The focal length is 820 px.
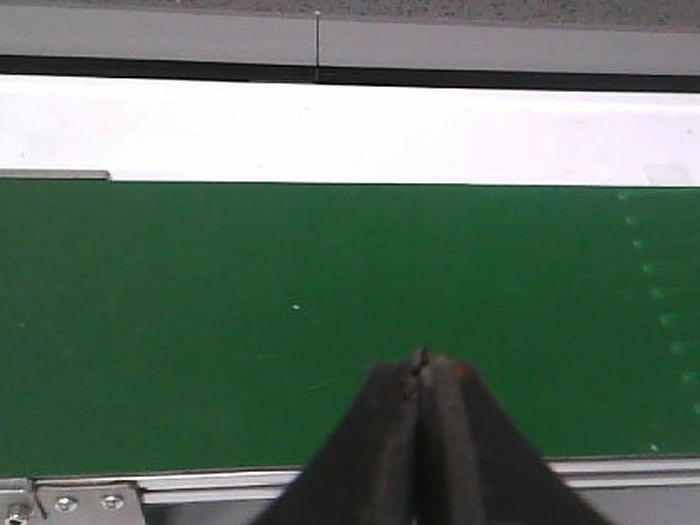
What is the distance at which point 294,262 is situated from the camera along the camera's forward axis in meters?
0.366

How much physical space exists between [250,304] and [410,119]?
0.231m

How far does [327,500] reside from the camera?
8.0cm

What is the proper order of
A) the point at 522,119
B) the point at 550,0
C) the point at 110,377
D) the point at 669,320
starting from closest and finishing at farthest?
the point at 110,377 → the point at 669,320 → the point at 550,0 → the point at 522,119

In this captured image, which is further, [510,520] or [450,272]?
[450,272]

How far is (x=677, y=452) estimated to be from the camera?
0.308 metres

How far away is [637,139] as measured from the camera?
528 mm

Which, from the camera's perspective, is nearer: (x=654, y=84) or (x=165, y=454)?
(x=165, y=454)

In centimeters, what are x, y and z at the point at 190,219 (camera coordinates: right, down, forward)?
(-7.2, -2.0, 38.1)

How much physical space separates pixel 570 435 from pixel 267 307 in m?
0.134

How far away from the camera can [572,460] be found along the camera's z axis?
307 mm

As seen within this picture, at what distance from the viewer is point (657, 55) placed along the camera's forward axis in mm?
549

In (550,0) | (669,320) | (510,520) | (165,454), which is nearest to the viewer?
(510,520)

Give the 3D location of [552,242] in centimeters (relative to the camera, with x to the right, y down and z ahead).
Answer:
(9.5, -0.9, 37.7)

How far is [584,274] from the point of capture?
364mm

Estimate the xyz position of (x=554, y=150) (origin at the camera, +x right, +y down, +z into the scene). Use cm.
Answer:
(13.2, -7.2, 51.8)

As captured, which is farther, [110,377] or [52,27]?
[52,27]

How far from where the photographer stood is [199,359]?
332mm

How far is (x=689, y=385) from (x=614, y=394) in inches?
1.27

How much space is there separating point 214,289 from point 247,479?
0.087 metres

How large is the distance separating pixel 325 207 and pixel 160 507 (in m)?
0.147

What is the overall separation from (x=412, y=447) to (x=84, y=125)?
1.531ft

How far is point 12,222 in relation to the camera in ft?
1.235
